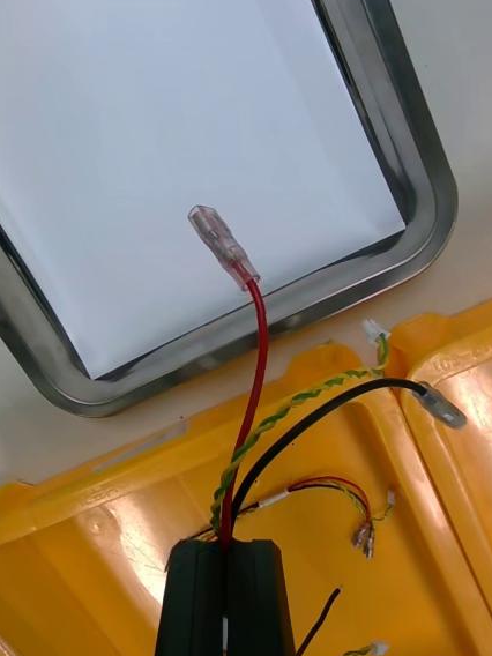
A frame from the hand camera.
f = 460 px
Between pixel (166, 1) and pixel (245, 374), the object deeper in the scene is pixel (245, 374).
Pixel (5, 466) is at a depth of 32.5 cm.
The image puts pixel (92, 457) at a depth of 32.2 cm.
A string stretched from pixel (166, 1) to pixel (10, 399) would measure 26.0 cm.
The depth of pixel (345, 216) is 26.2 cm.
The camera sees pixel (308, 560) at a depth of 34.3 cm.
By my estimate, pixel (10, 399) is 30.8 cm from the camera.
